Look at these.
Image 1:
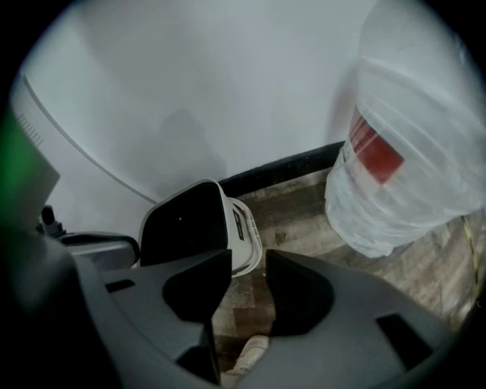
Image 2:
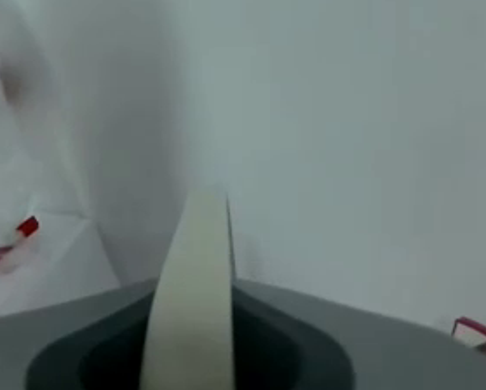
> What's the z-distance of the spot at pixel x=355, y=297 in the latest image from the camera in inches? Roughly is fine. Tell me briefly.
22 inches, roughly.
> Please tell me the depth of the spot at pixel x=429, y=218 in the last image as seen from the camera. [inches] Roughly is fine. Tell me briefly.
Its depth is about 18 inches.
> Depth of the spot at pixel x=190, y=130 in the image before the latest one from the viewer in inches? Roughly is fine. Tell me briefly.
Estimated at 8 inches.
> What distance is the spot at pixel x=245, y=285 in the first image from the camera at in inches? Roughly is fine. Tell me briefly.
About 11 inches.
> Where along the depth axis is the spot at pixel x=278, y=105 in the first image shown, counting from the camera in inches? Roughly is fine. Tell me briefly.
The spot at pixel x=278, y=105 in the first image shown sits about 7 inches away.
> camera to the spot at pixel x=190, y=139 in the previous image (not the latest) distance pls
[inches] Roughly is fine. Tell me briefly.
Looks like 9 inches.
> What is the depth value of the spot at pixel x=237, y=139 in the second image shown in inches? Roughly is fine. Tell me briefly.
Roughly 14 inches from the viewpoint.
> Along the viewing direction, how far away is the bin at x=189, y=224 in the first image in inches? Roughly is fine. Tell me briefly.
I'd say 11 inches.
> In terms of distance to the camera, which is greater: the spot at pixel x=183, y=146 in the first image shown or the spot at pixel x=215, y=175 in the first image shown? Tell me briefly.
The spot at pixel x=215, y=175 in the first image shown sits farther back.
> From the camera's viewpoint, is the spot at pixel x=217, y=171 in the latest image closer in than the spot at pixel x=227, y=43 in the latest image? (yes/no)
no
